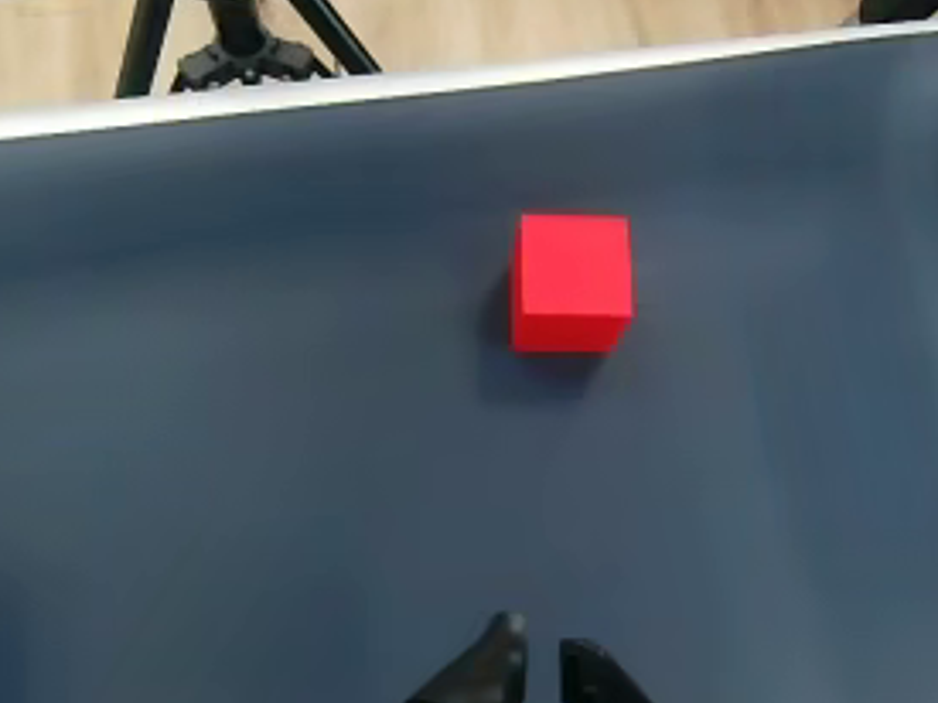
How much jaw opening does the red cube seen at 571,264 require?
3.3 centimetres
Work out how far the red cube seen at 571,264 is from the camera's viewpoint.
23.9 centimetres
